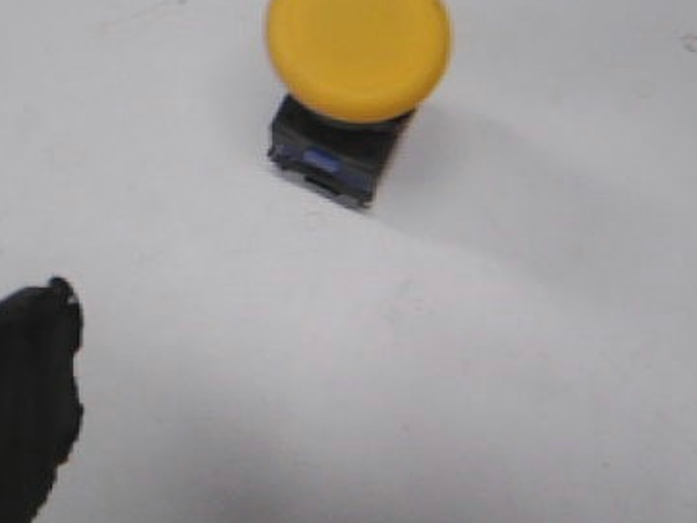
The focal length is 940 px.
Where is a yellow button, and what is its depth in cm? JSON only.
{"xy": [358, 29], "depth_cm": 18.9}
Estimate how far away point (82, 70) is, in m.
0.257
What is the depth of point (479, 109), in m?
0.267
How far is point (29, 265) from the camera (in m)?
0.239
